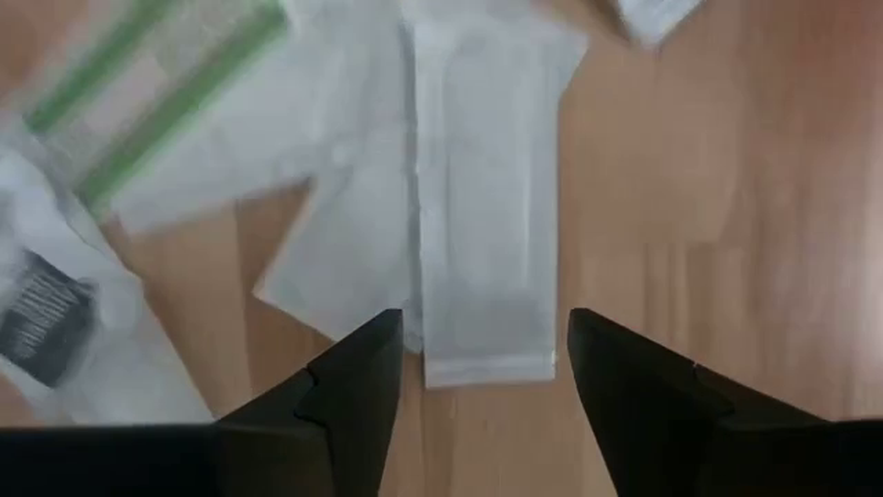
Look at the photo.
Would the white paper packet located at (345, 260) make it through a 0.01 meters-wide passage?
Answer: no
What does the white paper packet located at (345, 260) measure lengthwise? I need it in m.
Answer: around 0.051 meters
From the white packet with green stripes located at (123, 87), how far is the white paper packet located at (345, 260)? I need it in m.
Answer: Roughly 0.068 meters in a straight line.
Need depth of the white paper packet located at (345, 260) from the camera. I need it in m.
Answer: Approximately 0.115 meters.
